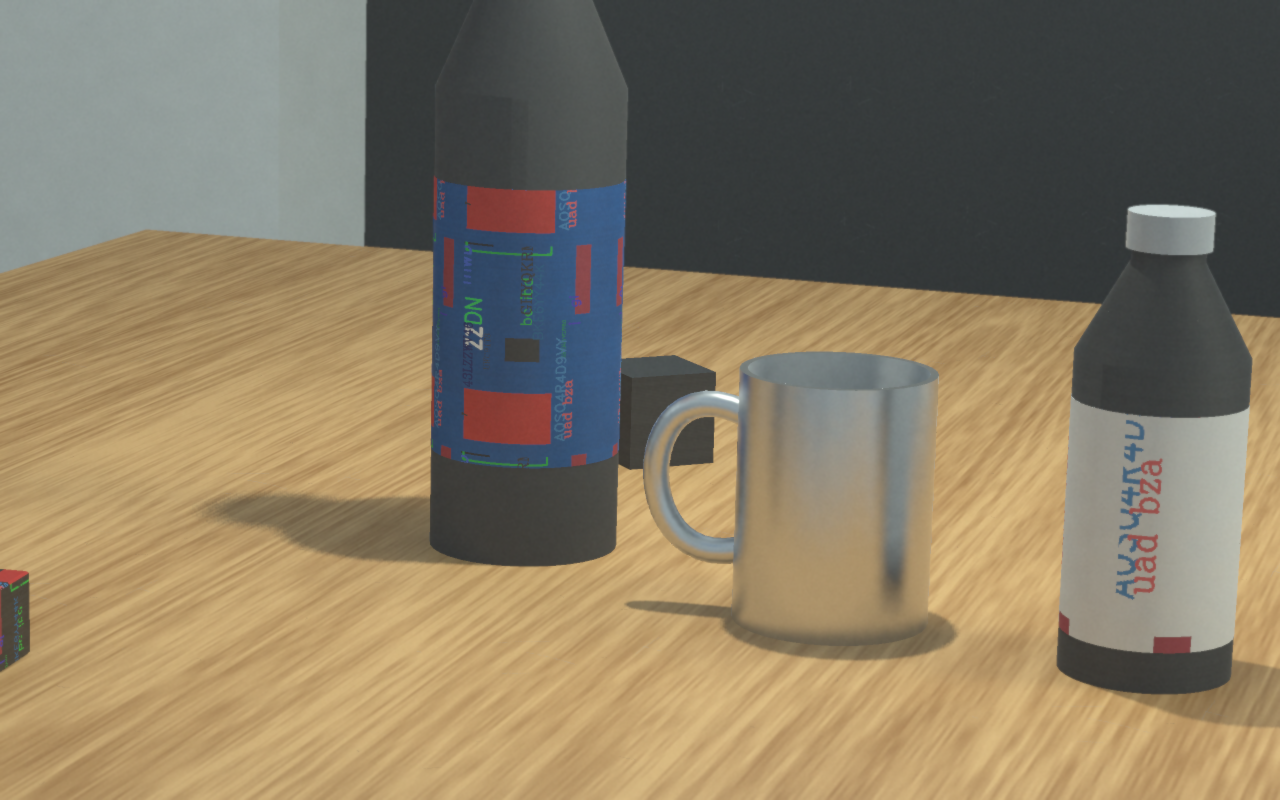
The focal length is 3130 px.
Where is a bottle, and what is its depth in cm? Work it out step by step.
Location: (1156, 470)
Endpoints: (1142, 693), (1172, 205)
Size in the image = sqrt((1172 - 1142)^2 + (693 - 205)^2) = 489 px
True size: about 17.0 cm
Distance from the camera = focal length * true size / size in the image = 3130 * 17.0 / 489 = 108.8 cm
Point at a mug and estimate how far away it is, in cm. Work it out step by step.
Location: (818, 495)
Endpoints: (644, 489), (932, 503)
Size in the image = sqrt((932 - 644)^2 + (503 - 489)^2) = 288 px
True size: about 11.0 cm
Distance from the camera = focal length * true size / size in the image = 3130 * 11.0 / 288 = 119.5 cm
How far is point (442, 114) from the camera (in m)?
1.222
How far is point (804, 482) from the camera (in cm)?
112.9
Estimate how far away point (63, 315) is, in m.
1.742
